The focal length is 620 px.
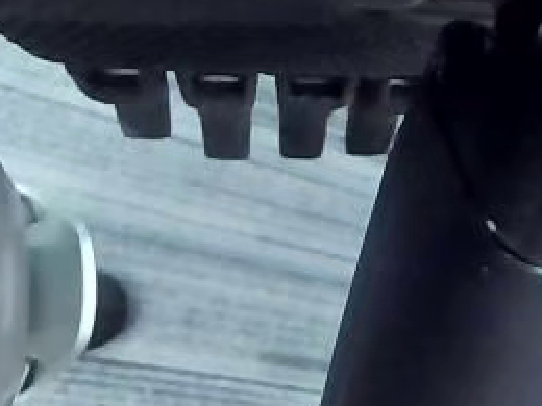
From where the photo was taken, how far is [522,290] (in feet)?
0.13

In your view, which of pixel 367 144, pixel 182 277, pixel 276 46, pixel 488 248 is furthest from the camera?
pixel 182 277

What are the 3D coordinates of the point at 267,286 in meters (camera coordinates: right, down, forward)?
(-0.004, 0.073, 0.533)

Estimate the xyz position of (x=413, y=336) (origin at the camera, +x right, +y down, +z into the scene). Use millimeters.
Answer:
(11, 10, 47)

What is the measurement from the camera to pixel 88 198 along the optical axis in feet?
1.63

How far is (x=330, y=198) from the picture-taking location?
1.870 feet

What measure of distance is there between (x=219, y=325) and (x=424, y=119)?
478mm

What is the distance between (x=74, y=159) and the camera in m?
0.50

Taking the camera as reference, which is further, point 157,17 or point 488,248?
point 157,17

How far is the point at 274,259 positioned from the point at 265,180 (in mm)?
70

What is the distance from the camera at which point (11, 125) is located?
489 mm

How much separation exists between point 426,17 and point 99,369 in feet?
1.48

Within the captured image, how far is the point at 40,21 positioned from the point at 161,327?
0.44 m

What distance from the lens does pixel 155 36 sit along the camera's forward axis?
3.19 inches

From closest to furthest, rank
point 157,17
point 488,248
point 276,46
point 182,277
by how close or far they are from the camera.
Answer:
1. point 488,248
2. point 157,17
3. point 276,46
4. point 182,277

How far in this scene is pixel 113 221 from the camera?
0.50 m

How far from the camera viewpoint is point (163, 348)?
492mm

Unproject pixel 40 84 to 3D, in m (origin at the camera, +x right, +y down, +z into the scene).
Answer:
(-0.178, -0.090, 0.503)

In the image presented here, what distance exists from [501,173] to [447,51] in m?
0.01

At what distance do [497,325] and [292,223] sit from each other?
51.0 centimetres

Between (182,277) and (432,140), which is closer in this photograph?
(432,140)

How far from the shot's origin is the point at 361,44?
0.09m

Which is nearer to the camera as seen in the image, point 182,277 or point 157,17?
point 157,17
